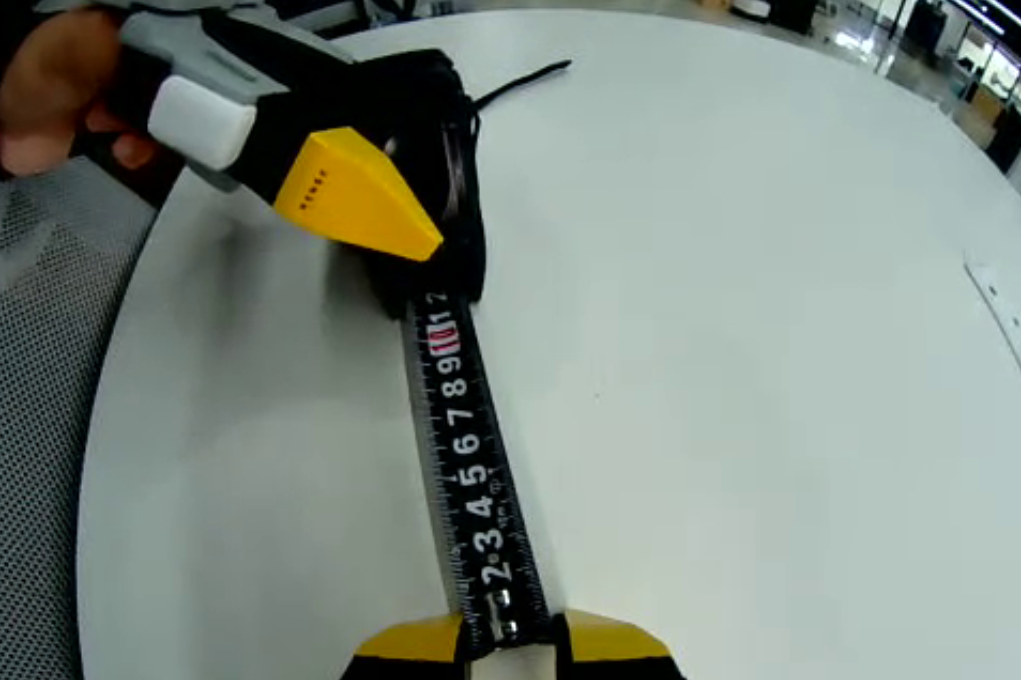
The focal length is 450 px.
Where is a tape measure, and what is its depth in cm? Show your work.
Pixel: (469, 484)
Opposite edges: (426, 481), (507, 461)
Size in pixels = sqrt((507 - 426)**2 + (481 - 461)**2) = 83 px
Actual size ~ 2.5 cm
Depth = focal length * actual size / size in pixels = 450 * 2.5 / 83 = 13.6 cm
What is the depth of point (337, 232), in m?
0.122
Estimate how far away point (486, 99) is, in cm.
25.4
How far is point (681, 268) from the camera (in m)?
0.187
